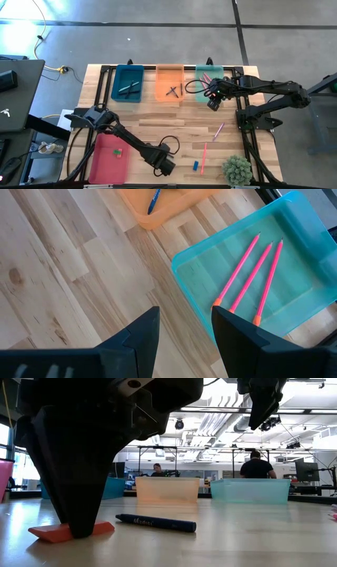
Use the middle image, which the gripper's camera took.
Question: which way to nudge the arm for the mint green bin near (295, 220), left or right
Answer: right

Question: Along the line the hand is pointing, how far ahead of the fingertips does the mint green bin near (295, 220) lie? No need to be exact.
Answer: approximately 0.24m

